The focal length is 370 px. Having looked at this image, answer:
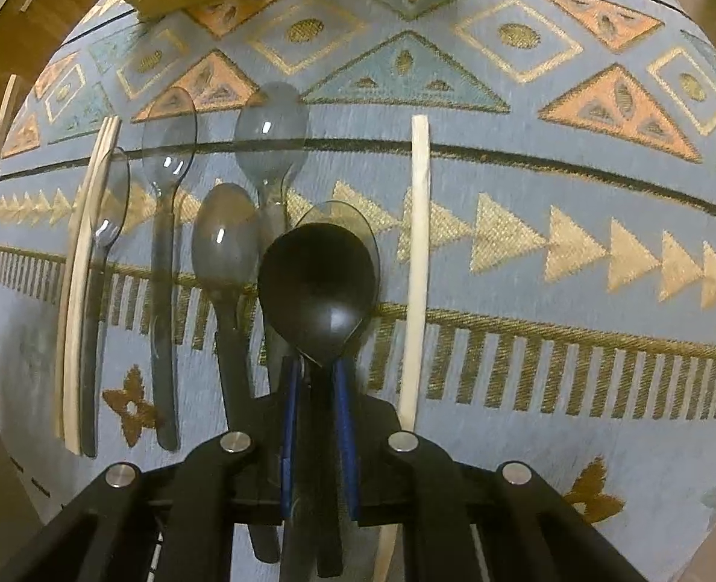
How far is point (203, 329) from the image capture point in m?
0.146

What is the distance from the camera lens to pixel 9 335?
0.183 m

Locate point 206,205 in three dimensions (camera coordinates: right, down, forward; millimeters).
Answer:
(-66, -37, 150)

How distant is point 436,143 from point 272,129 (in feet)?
0.228

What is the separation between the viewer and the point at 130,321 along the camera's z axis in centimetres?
15.5

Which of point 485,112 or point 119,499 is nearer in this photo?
point 119,499

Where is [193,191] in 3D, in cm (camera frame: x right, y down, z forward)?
(-7.4, -4.5, 15.3)

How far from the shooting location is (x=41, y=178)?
0.184 meters

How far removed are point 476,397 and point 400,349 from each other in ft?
0.108

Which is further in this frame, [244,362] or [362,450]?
[244,362]

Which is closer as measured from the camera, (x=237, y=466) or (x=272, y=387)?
(x=237, y=466)

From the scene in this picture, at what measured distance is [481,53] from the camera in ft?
0.430

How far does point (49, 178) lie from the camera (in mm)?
181

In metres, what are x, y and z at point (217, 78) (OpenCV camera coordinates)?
(-0.069, -0.108, 0.156)

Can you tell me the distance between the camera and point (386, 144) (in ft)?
0.448

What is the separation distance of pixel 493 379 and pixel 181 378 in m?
0.127

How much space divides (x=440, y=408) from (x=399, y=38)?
0.510 ft

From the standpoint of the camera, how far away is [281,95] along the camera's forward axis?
0.147 metres

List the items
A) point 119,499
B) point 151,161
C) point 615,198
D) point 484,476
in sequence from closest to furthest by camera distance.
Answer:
point 119,499
point 484,476
point 615,198
point 151,161

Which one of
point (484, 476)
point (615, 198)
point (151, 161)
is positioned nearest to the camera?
point (484, 476)

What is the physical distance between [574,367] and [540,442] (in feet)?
0.098

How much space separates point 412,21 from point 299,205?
4.10 inches

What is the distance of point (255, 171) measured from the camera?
14.6cm
